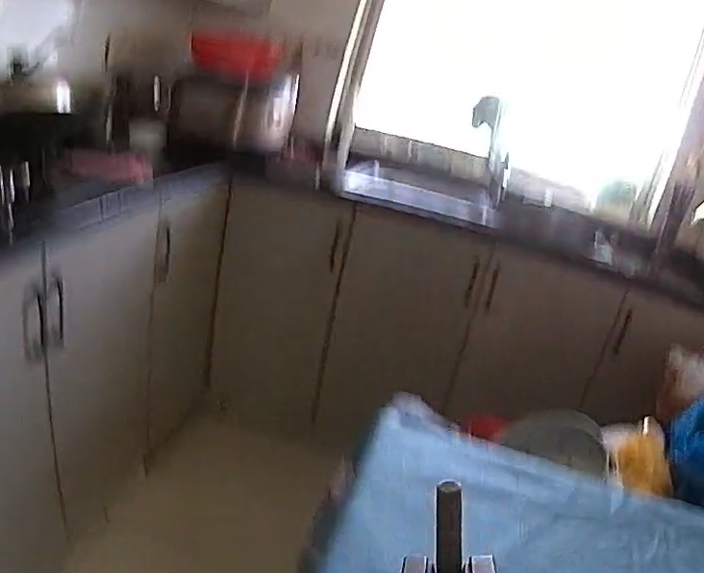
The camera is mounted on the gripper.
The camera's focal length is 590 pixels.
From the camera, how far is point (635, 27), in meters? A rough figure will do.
~1.79 m.
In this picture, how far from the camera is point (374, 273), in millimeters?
~1583 mm.
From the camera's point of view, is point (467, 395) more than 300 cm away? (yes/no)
No.
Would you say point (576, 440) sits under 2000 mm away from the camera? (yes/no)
Yes.
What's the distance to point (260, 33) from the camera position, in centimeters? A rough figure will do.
~201 cm.
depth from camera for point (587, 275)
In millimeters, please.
~1450 mm.
